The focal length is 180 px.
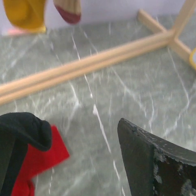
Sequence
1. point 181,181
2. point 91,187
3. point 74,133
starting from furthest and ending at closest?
point 74,133
point 91,187
point 181,181

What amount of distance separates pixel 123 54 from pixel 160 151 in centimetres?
36.3

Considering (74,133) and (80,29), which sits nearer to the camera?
(74,133)

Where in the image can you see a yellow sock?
(23, 14)

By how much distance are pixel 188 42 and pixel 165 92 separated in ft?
0.66

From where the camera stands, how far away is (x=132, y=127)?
11.9 centimetres

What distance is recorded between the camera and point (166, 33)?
45.2cm

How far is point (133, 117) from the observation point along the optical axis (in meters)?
0.35

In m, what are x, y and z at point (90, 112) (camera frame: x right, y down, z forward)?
(-0.015, 0.028, 0.348)

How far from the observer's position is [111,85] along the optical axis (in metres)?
0.39

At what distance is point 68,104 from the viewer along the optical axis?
13.89 inches

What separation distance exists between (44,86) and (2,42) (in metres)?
0.20

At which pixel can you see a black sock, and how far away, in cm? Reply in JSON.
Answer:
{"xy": [19, 124], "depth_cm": 13.9}

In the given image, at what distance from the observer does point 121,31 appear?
51.0 cm

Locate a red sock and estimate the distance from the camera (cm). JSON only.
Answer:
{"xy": [44, 157], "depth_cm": 26.6}

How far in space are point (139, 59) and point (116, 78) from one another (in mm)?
91

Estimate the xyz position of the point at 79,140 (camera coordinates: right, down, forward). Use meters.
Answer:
(-0.034, 0.076, 0.313)

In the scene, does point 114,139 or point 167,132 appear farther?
point 167,132

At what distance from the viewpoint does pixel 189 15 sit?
422 millimetres

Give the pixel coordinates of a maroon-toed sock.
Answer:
(68, 12)

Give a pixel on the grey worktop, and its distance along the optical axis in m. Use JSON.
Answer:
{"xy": [130, 81], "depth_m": 0.406}

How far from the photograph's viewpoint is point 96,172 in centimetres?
28.6
